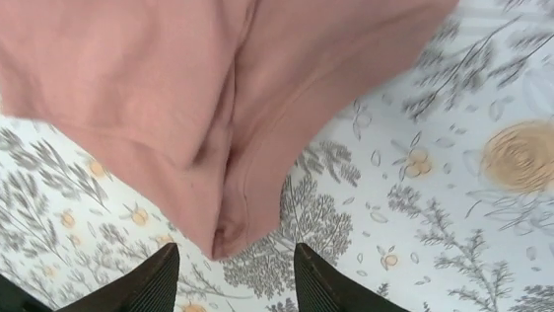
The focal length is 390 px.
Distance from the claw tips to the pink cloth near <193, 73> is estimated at 10.7 centimeters.
